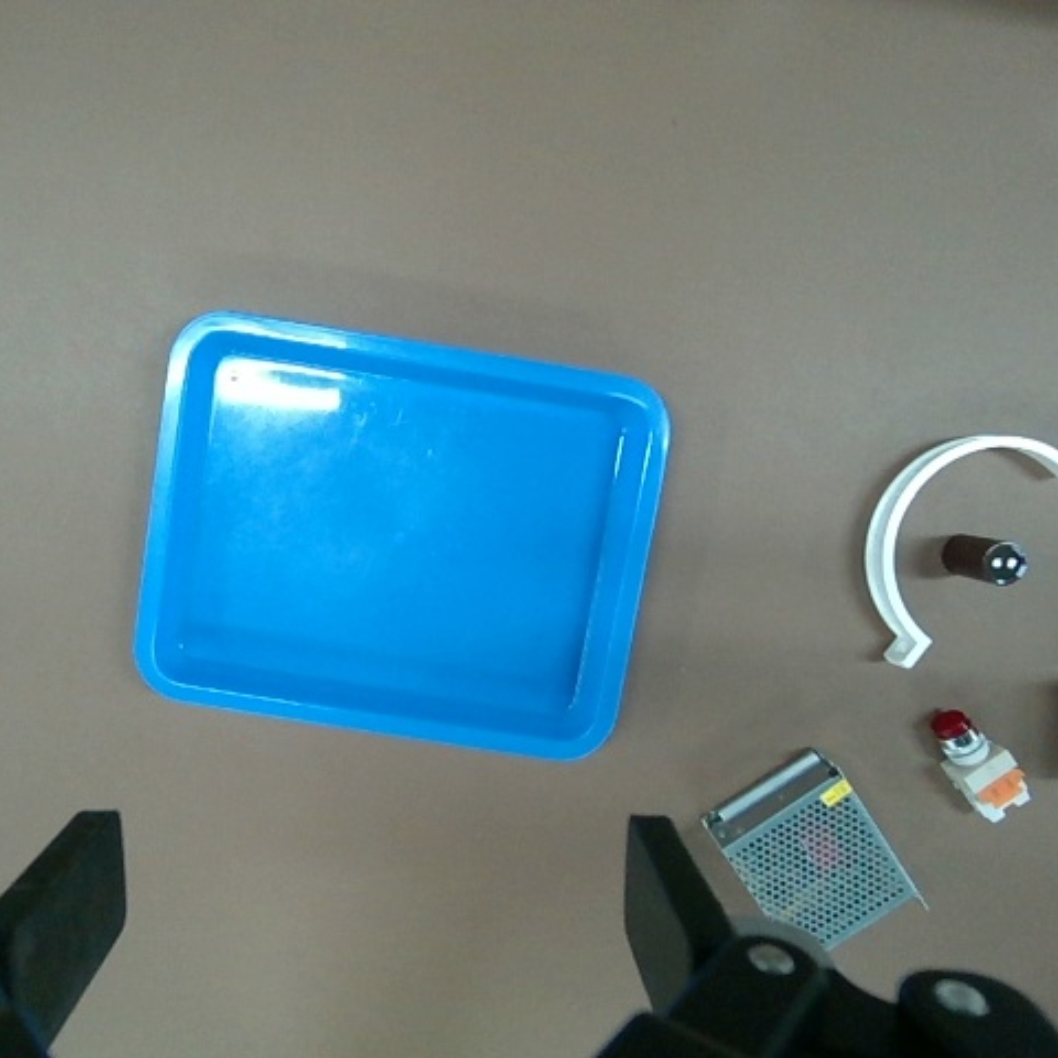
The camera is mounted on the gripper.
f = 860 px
Would a ruler show the blue plastic tray at (x=400, y=530) as wider than 200 mm? Return JSON.
=> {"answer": true}
Give the depth of the small black cylindrical capacitor at (x=986, y=560) relative to the camera. (in mm) Roughly is fine. Return JSON.
=> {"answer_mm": 561}
